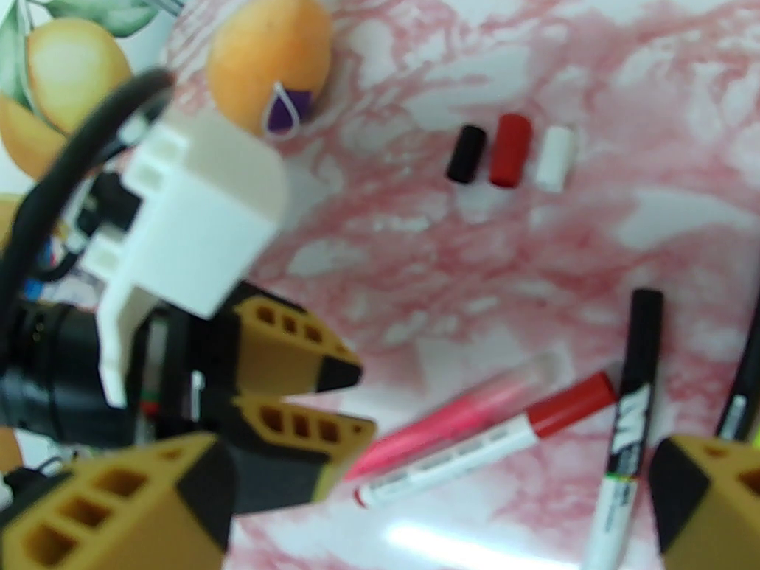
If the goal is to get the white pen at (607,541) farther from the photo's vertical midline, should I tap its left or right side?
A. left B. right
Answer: A. left
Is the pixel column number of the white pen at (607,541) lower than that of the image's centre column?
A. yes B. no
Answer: B. no
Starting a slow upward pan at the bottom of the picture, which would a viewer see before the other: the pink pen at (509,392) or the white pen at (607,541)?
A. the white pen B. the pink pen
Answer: A. the white pen
